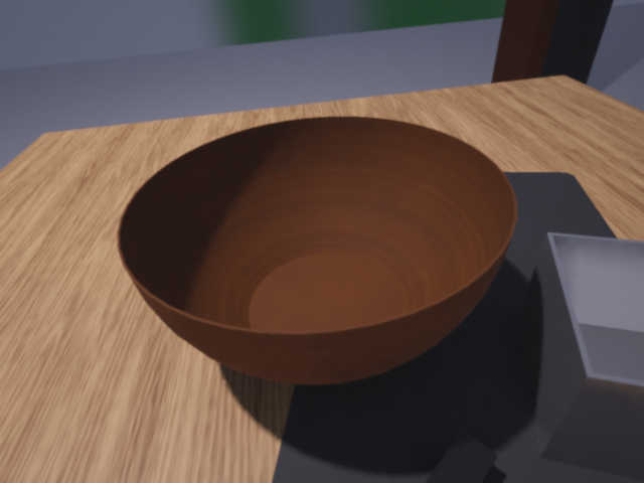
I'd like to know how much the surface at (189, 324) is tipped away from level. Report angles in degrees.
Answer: Approx. 87 deg
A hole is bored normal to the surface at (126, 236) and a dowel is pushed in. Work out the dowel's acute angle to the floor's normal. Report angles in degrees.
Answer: Approx. 87 deg
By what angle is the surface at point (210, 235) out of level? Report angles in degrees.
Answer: Approx. 57 deg
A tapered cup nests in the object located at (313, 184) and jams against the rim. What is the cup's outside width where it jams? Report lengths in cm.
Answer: Approx. 23 centimetres
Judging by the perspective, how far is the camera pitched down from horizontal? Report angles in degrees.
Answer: Approx. 38 deg
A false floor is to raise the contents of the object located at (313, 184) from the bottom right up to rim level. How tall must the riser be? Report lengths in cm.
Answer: Approx. 10 centimetres
